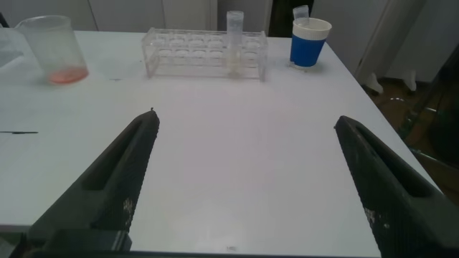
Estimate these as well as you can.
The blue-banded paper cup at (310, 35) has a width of 6.2 centimeters.
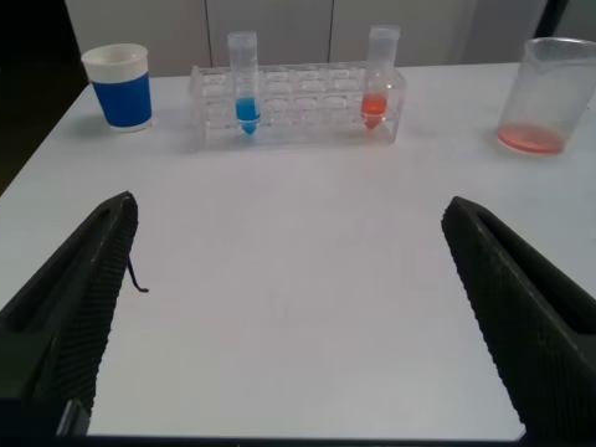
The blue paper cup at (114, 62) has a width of 6.3 centimeters.
